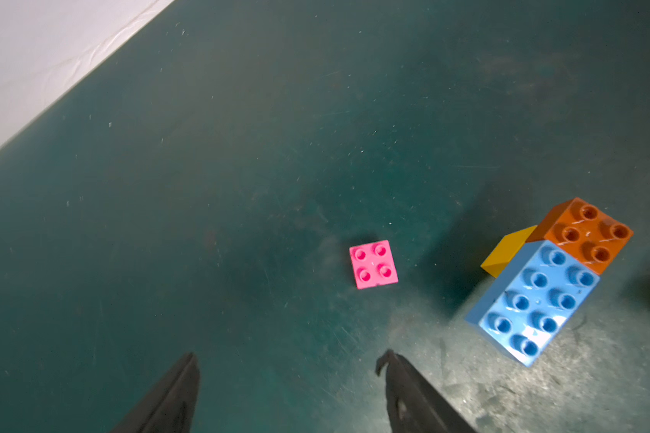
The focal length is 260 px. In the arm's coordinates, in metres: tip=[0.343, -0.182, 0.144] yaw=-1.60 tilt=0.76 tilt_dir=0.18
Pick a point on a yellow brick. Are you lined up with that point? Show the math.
Yellow brick: at (511, 243)
Where the gripper would land, going straight down: (321, 331)
Offset right in the picture ≈ 0.138 m
Offset up in the picture ≈ 0.059 m
Picture right, in the arm's axes = (cos(yaw), sin(yaw)) = (cos(-1.60), sin(-1.60)) = (-0.029, -1.000)
Picture up, in the arm's axes = (-sin(yaw), cos(yaw)) = (1.000, -0.029)
Move = offset right × picture right + offset up × picture up = 0.138 × (-0.029, -1.000) + 0.059 × (1.000, -0.029) = (0.055, -0.140) m
Goal = tip + move = (0.343, -0.182) + (0.055, -0.140) = (0.398, -0.322) m
Distance to move = √(0.055² + (-0.140)²) = 0.150 m
Lined up (within 0.02 m)? 0.150 ≥ 0.02, so no
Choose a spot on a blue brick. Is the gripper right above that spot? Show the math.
Blue brick: at (544, 283)
Where the gripper would land, going straight down: (321, 331)
Offset right in the picture ≈ 0.129 m
Offset up in the picture ≈ 0.031 m
Picture right, in the arm's axes = (cos(yaw), sin(yaw)) = (cos(-1.60), sin(-1.60)) = (-0.029, -1.000)
Picture up, in the arm's axes = (-sin(yaw), cos(yaw)) = (1.000, -0.029)
Move = offset right × picture right + offset up × picture up = 0.129 × (-0.029, -1.000) + 0.031 × (1.000, -0.029) = (0.027, -0.130) m
Goal = tip + move = (0.343, -0.182) + (0.027, -0.130) = (0.370, -0.312) m
Distance to move = √(0.027² + (-0.130)²) = 0.133 m
Lined up (within 0.02 m)? 0.133 ≥ 0.02, so no
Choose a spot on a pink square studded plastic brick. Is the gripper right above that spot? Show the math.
Pink square studded plastic brick: at (372, 262)
Where the gripper would land, going straight down: (321, 331)
Offset right in the picture ≈ 0.044 m
Offset up in the picture ≈ 0.051 m
Picture right, in the arm's axes = (cos(yaw), sin(yaw)) = (cos(-1.60), sin(-1.60)) = (-0.029, -1.000)
Picture up, in the arm's axes = (-sin(yaw), cos(yaw)) = (1.000, -0.029)
Move = offset right × picture right + offset up × picture up = 0.044 × (-0.029, -1.000) + 0.051 × (1.000, -0.029) = (0.050, -0.045) m
Goal = tip + move = (0.343, -0.182) + (0.050, -0.045) = (0.393, -0.227) m
Distance to move = √(0.050² + (-0.045)²) = 0.067 m
Lined up (within 0.02 m)? 0.067 ≥ 0.02, so no
